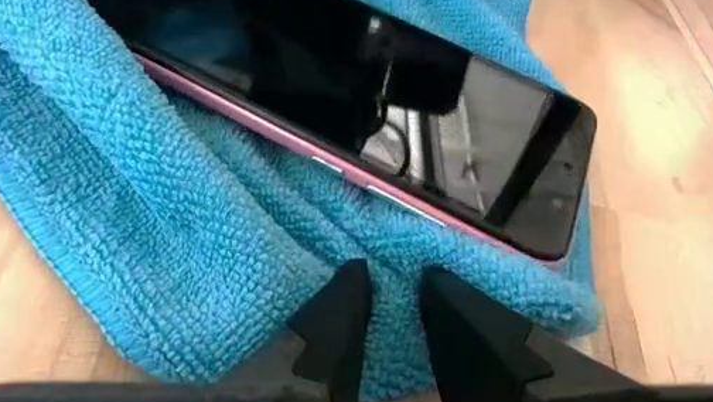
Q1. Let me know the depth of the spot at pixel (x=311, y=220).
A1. About 4.4 in

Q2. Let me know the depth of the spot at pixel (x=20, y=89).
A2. About 4.5 in

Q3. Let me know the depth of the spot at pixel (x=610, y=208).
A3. About 5.3 in

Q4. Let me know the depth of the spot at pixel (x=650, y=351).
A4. About 4.4 in

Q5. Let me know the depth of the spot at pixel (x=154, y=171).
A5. About 4.0 in

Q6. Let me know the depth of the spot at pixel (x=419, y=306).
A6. About 4.1 in

